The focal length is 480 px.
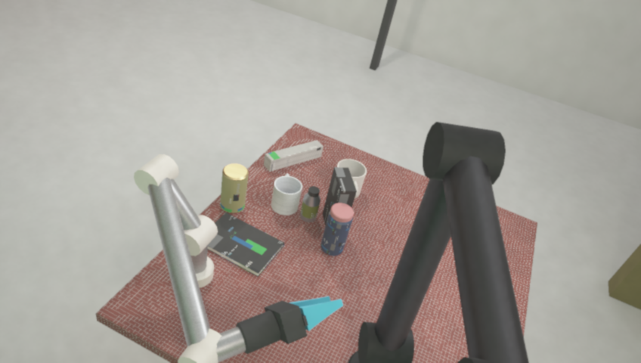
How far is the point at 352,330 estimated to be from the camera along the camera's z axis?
1077 millimetres

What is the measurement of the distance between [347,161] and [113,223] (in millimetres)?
1107

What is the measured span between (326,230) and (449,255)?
0.37 m

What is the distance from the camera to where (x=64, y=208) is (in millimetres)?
2005

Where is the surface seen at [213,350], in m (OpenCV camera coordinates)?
(-0.184, 0.291, 0.834)

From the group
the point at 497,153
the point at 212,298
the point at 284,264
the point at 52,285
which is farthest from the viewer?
the point at 52,285

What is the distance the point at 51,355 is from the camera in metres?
1.53

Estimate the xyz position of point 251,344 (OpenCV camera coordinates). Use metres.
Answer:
(-0.123, 0.289, 0.859)

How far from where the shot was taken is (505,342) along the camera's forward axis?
20.01 inches

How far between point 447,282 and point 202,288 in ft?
2.00

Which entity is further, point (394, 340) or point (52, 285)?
point (52, 285)

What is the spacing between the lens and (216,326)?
102.3cm

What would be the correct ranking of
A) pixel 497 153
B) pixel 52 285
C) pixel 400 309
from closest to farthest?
pixel 497 153, pixel 400 309, pixel 52 285

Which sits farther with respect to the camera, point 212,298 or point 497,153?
point 212,298

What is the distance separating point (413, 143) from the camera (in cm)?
289.2

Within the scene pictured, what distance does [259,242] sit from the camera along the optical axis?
3.972 ft

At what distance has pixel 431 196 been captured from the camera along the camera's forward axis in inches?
27.56

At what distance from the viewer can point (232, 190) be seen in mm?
1234

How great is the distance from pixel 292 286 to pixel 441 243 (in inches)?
19.71

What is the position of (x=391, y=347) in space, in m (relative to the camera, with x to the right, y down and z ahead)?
(0.127, 0.298, 0.870)

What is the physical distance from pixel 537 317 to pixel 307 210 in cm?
128.5

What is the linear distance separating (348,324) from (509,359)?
61.7 centimetres
